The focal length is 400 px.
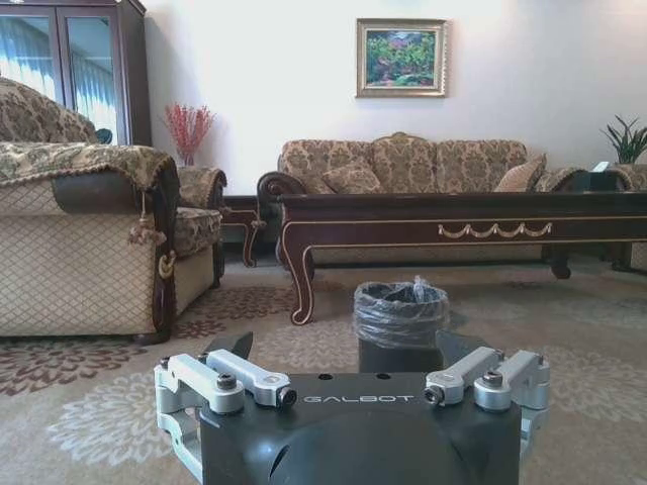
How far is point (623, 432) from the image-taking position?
2.743 feet

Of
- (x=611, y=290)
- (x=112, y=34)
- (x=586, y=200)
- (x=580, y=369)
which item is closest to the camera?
(x=580, y=369)

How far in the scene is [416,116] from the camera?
3.515 meters

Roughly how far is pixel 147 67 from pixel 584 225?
343.3 cm

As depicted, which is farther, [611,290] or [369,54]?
[369,54]

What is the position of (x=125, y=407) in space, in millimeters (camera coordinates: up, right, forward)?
(-387, -485, 960)

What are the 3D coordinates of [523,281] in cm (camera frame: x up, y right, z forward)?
(-18.9, 112.9, 226.6)

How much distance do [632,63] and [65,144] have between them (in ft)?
14.466

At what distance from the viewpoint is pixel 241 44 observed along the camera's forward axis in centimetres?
337.4

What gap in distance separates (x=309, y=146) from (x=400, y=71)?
3.538 feet

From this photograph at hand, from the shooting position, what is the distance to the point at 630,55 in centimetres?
350.1

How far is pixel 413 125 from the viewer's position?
3.526m

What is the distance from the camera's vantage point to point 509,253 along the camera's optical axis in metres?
2.727

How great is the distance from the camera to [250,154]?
3.508 meters

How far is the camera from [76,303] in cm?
129.6

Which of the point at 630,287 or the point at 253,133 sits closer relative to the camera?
the point at 630,287

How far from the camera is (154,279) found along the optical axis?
1.329m

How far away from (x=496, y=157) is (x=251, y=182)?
2.083 meters

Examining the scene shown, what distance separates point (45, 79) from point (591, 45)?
14.871ft

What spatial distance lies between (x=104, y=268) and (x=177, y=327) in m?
0.380

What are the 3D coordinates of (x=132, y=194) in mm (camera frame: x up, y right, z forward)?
(160, -571, 1175)

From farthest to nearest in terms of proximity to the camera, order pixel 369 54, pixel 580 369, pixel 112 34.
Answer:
pixel 369 54
pixel 112 34
pixel 580 369

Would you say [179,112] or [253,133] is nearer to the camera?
[179,112]
